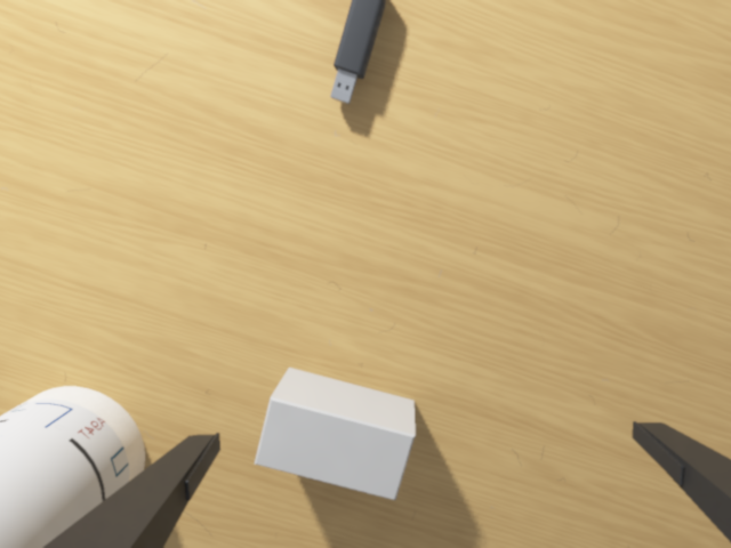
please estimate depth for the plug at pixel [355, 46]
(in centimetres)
About 21 cm.

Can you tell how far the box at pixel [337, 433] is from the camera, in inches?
About 9 in.

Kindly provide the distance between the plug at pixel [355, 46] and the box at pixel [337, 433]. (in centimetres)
About 16 cm.

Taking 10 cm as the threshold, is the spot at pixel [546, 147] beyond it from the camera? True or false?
True.

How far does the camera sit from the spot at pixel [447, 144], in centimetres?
About 23 cm.

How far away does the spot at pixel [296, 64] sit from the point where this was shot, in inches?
About 9 in.

